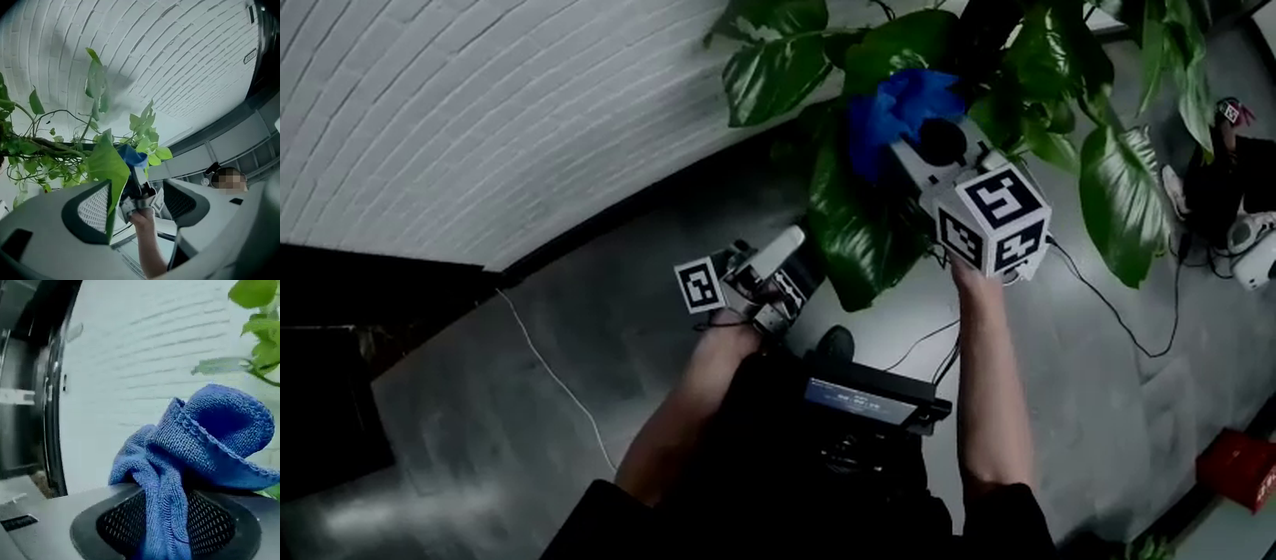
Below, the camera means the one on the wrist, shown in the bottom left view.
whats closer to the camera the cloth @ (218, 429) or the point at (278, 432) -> That would be the cloth @ (218, 429).
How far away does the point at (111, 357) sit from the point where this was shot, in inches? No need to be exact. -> Its depth is about 33 in.
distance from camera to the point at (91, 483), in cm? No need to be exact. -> Looks like 105 cm.
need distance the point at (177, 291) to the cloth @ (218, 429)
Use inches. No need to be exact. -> Roughly 34 in in a straight line.
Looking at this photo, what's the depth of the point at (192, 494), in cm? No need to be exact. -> I'd estimate 8 cm.
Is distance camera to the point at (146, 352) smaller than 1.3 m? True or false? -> True
